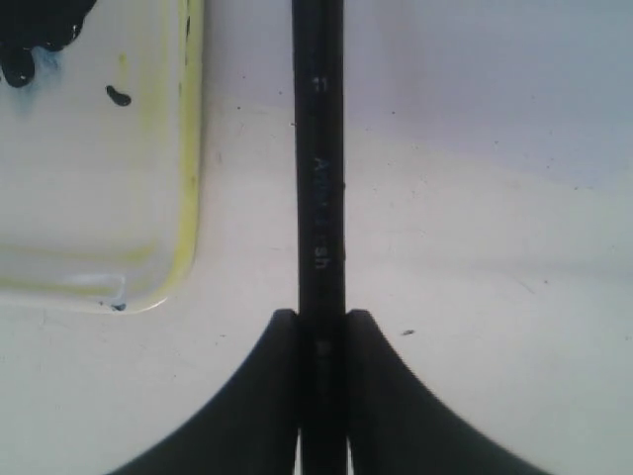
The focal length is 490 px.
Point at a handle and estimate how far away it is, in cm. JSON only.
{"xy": [319, 177], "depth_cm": 10.7}
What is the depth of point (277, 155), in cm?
19.3
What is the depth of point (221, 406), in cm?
7.7
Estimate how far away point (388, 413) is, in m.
0.07
